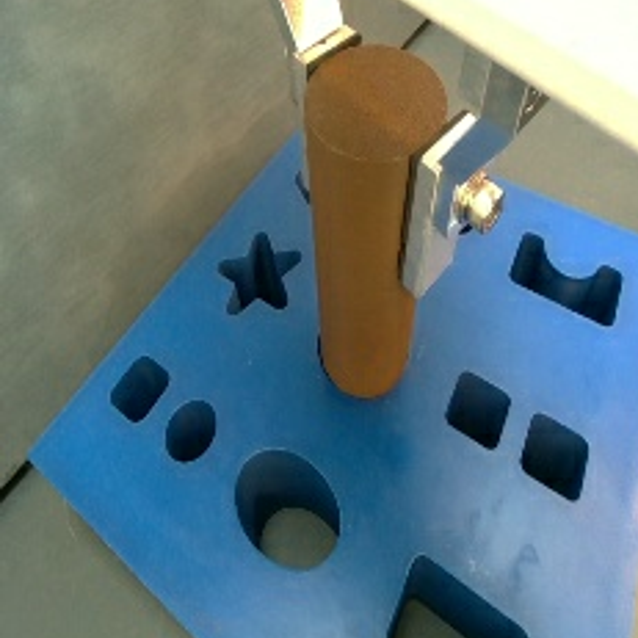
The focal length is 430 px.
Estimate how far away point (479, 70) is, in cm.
10.1
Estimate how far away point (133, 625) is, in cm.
19.7
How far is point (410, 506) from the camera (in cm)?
16.7
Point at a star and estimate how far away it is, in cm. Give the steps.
Location: (255, 274)
Endpoints: (225, 276), (291, 268)
Size in pixels = √((291 - 225)² + (276 - 268)²) = 66 px
True size ≈ 3.7 cm
Distance = focal length · true size / size in pixels = 430 · 3.7 / 66 = 24.1 cm
